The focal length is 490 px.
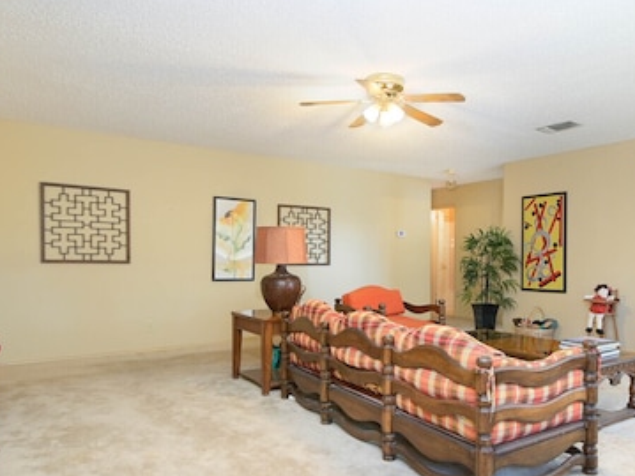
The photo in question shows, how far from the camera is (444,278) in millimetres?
9451

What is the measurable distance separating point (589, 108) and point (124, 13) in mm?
3857

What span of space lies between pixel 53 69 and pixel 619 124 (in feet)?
16.9

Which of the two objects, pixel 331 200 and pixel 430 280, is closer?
pixel 331 200

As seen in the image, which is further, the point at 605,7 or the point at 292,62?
the point at 292,62

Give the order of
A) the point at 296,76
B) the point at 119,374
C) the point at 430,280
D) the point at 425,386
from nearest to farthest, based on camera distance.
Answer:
1. the point at 425,386
2. the point at 296,76
3. the point at 119,374
4. the point at 430,280

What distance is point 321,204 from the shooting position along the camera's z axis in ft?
23.8

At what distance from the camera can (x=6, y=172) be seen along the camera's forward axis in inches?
216

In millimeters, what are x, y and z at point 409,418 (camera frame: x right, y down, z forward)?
(503, 970, 2533)

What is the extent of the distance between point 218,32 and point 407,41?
119 cm

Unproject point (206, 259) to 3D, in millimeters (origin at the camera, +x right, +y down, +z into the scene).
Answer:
(-1361, 287, 6433)

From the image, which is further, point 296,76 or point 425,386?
point 296,76

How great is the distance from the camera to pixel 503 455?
2077mm

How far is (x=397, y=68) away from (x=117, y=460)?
3.11 metres

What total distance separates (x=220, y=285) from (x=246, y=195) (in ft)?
4.05

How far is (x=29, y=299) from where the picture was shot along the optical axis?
5.51 metres

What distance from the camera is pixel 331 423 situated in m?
3.33

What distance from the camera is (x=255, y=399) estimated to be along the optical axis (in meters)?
4.03

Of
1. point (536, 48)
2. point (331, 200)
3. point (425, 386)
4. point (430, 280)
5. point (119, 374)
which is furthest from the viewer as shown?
point (430, 280)

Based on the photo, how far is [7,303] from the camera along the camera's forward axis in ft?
17.8

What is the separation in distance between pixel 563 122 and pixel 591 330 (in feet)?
8.13

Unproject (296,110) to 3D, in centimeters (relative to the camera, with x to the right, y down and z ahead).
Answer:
(-16, -119, 474)

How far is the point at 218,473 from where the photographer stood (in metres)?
2.64
